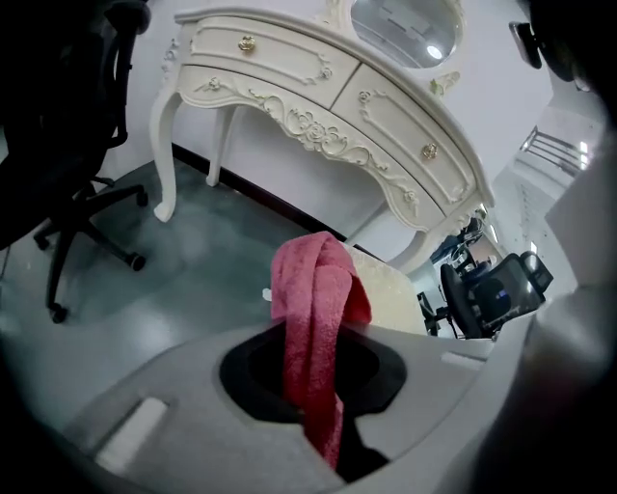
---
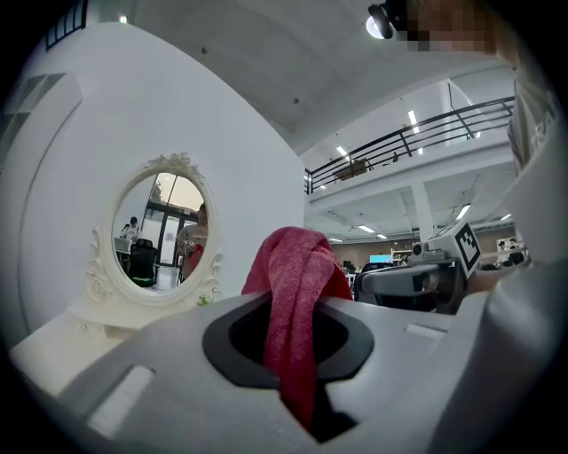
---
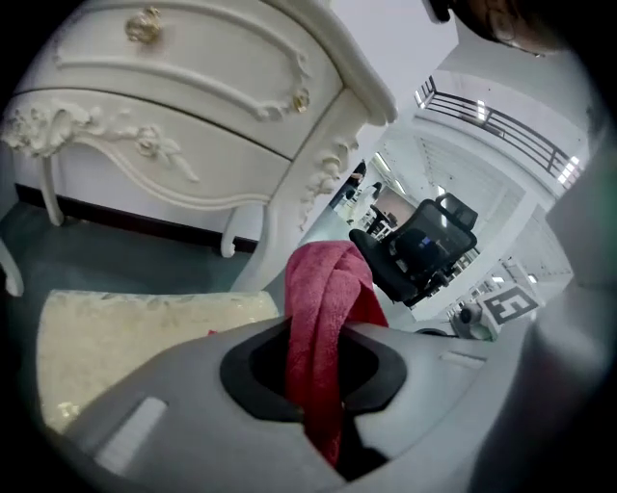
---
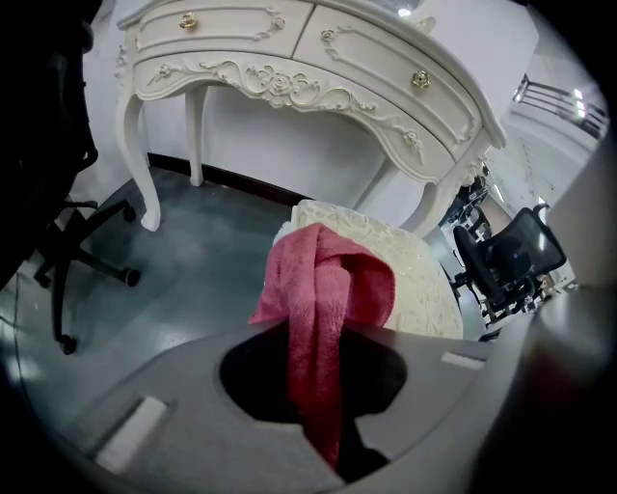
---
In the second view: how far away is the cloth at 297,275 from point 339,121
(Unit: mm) About 5172 millimetres apart.
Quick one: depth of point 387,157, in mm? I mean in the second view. Approximately 2524 millimetres.
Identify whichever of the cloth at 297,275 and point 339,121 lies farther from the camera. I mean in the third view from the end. Point 339,121 lies farther out.
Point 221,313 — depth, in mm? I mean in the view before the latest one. Maybe 163 millimetres.
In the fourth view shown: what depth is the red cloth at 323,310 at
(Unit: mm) 82 millimetres from the camera.
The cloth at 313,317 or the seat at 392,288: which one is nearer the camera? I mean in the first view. That's the cloth.
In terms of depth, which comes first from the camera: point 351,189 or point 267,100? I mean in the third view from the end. Point 351,189 is closer to the camera.
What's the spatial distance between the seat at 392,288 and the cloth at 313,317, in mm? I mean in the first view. About 282 millimetres.
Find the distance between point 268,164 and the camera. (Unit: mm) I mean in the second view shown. Approximately 1004 millimetres.
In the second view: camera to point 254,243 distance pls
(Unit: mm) That's 839 millimetres.
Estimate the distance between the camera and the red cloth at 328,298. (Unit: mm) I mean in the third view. 88 millimetres from the camera.
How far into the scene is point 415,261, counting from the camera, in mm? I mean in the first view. That's 419 millimetres.
